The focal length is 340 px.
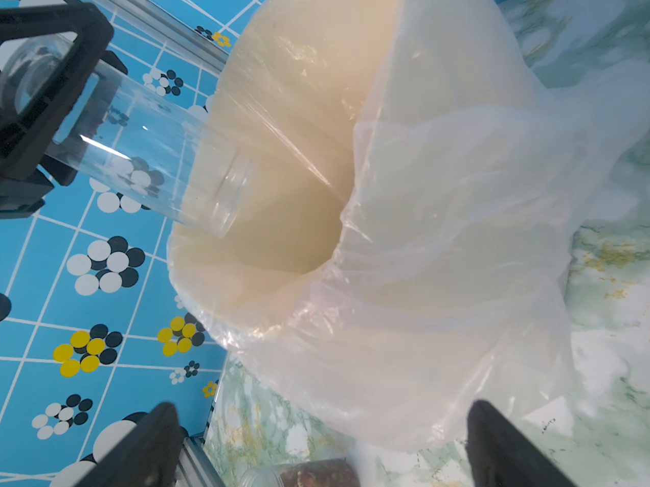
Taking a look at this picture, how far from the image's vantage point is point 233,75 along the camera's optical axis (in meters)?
0.281

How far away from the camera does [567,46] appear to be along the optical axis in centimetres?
34.4

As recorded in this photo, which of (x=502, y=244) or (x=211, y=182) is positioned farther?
(x=211, y=182)

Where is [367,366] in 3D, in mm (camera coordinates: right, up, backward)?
(15, -40, -124)

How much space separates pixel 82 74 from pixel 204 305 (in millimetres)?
119

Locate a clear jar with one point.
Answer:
(143,148)

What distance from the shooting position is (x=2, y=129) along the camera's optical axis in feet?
0.440

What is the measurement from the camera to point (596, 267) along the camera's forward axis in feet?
0.929

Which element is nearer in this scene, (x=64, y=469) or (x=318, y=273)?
(x=318, y=273)

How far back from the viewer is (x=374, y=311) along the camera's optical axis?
0.112 m

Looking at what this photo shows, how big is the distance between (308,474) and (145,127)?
1.143ft

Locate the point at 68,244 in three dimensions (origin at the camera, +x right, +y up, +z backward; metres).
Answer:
(-0.444, -0.001, -0.577)

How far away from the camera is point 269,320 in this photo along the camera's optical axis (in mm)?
130

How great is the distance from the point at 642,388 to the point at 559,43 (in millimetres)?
304

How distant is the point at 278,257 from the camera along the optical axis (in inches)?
12.53

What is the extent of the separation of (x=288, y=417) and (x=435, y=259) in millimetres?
454

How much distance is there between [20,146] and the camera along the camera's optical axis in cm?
13.8

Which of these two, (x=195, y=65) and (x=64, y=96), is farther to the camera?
(x=195, y=65)
